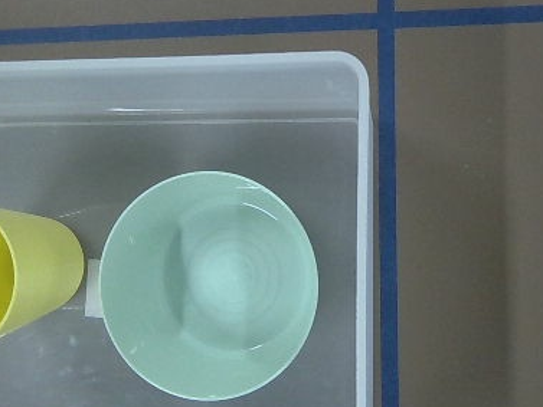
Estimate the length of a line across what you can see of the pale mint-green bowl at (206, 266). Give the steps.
True size ≈ 12.2 cm
Opposite edges: (208, 171), (208, 400)
Apparent size = 400 - 171 = 229 px
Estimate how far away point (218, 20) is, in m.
0.410
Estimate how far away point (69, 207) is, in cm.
41.8
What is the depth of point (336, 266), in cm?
39.4
